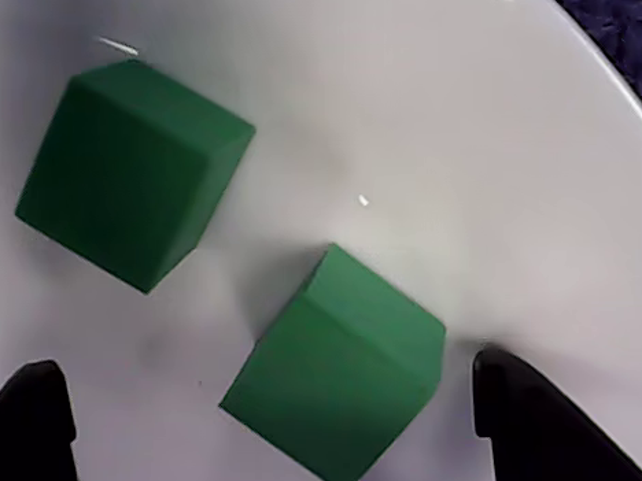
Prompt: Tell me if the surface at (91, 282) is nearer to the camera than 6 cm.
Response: No.

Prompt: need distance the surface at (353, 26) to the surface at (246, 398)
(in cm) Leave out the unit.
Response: 4.8

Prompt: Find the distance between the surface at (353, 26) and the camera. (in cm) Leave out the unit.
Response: 8.7

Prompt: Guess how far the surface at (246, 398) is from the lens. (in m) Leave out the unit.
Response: 0.095

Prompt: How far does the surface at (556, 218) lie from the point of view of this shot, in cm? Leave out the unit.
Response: 9.1

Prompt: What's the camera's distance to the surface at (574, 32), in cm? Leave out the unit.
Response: 7.7

